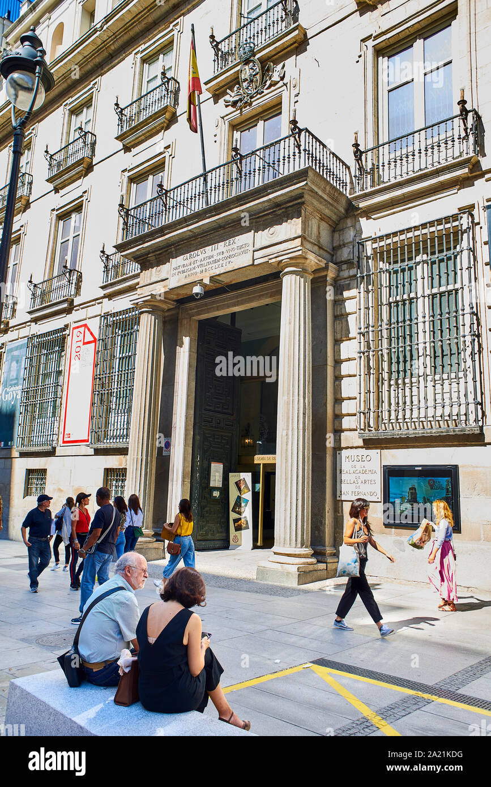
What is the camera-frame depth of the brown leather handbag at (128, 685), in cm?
333.2
